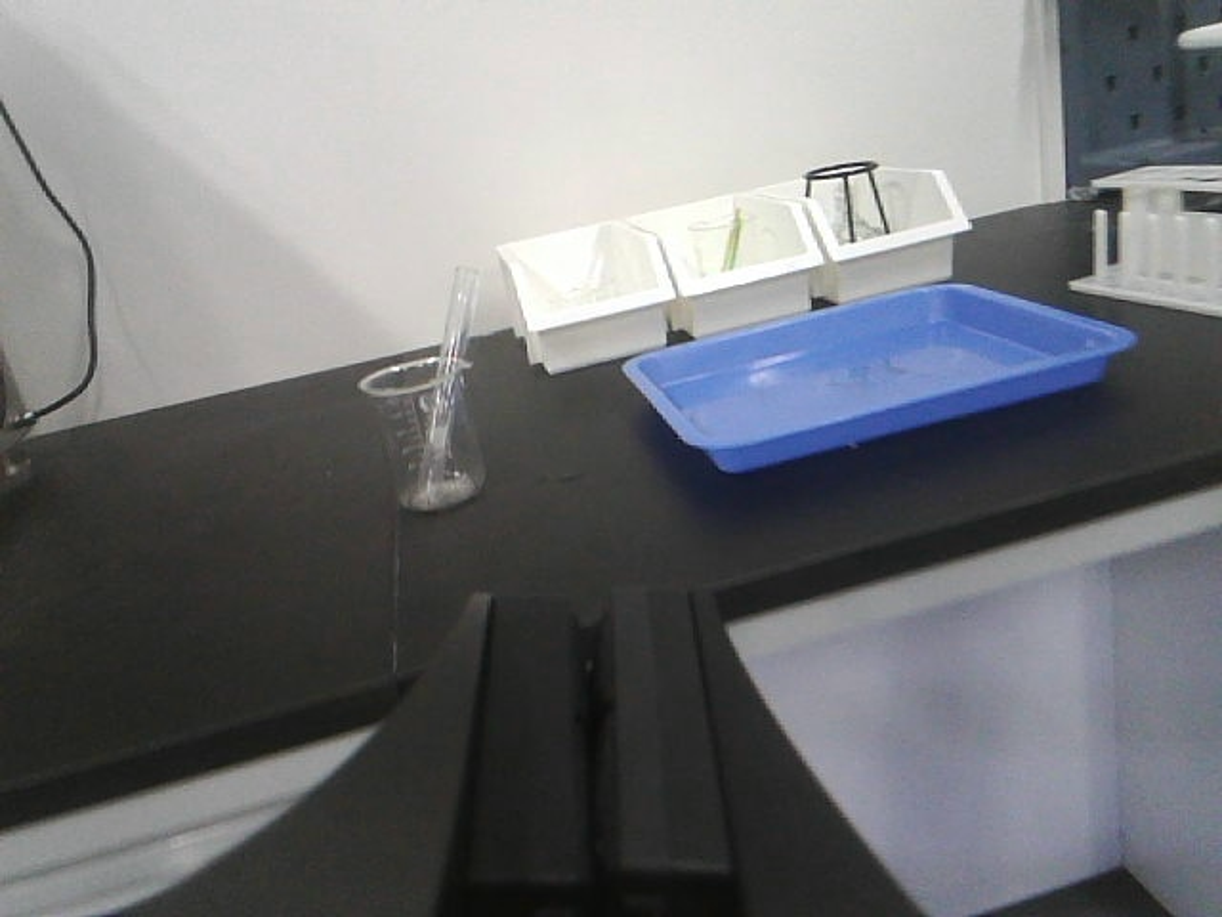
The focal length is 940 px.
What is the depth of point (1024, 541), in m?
0.551
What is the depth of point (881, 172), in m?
1.115
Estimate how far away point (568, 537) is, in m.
0.609
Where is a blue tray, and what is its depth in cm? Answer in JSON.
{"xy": [770, 392], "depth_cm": 79.2}
